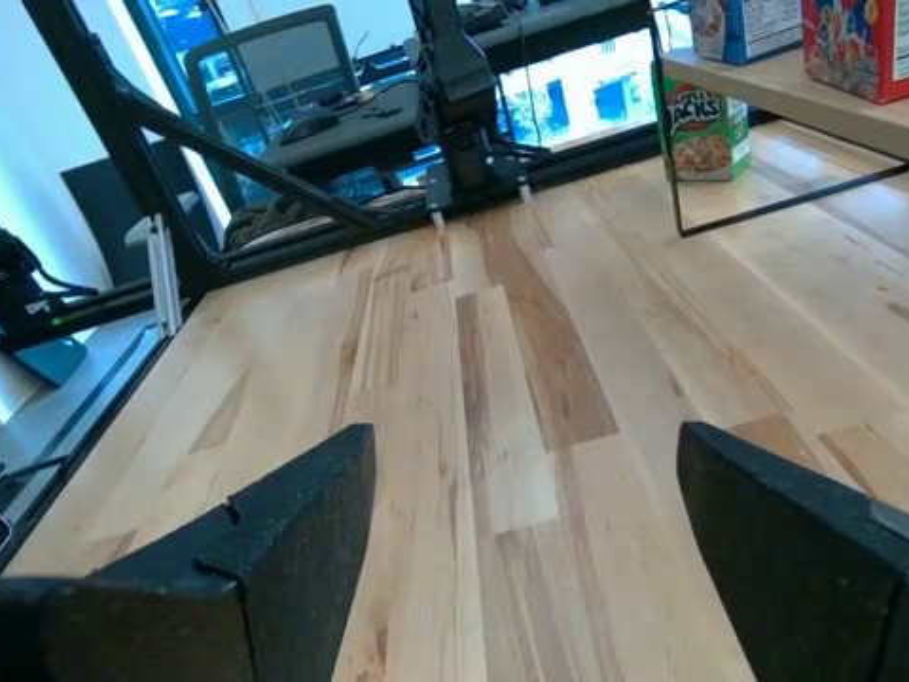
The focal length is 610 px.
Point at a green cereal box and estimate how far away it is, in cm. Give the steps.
Location: (711, 129)
Endpoints: (671, 128), (747, 128)
Span in pixels = 747 - 671 = 76 px
Physical span ≈ 7.0 cm
Distance = focal length · physical span / span in pixels = 610 · 7.0 / 76 = 56.2 cm
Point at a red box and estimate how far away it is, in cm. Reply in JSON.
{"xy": [891, 48], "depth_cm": 23.1}
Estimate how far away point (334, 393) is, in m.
0.471
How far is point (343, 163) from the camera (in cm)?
108.8
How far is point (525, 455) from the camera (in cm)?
35.0
